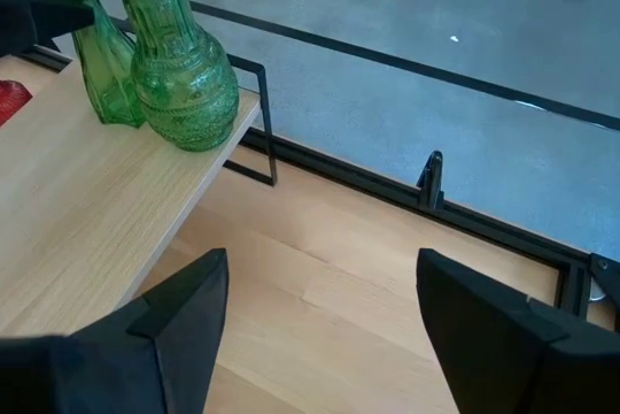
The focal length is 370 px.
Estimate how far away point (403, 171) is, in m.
1.457
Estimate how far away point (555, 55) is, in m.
1.736
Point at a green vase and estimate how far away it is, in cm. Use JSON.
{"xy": [186, 86], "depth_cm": 24.7}
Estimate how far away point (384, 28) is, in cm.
189.2
